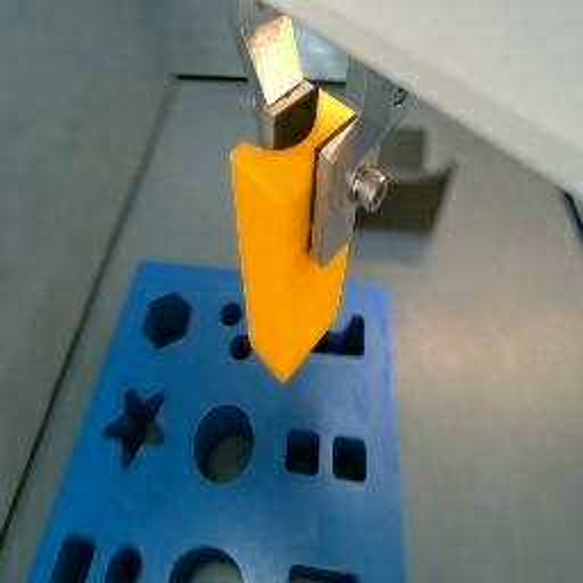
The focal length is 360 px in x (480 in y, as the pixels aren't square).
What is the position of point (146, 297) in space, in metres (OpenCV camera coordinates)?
(-0.120, 0.002, 0.311)

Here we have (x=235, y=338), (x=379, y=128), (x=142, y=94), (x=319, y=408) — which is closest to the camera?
(x=379, y=128)

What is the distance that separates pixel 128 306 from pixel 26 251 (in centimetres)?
19.1

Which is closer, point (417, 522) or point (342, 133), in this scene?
point (342, 133)

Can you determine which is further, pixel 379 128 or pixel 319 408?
pixel 319 408

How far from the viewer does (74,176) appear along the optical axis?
461mm

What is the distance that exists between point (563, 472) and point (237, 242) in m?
0.34

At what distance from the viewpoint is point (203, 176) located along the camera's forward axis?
0.46 m

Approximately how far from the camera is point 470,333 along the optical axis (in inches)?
13.69

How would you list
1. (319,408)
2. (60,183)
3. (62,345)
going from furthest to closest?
(60,183) → (62,345) → (319,408)

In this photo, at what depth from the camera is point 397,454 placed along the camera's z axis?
24.8cm

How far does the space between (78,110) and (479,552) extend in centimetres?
63.0

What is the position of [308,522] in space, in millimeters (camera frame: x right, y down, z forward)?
(15, 111, 229)

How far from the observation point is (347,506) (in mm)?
233

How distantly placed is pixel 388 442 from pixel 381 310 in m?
0.09

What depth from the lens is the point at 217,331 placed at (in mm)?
295

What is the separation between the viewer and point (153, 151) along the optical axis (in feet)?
1.58

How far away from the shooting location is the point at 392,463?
0.24 m

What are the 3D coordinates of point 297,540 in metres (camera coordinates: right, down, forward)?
(0.008, 0.117, 0.224)

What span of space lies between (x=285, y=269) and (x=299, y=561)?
0.15 metres

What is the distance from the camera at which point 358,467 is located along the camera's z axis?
264 millimetres

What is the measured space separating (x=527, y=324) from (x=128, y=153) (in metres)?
0.50
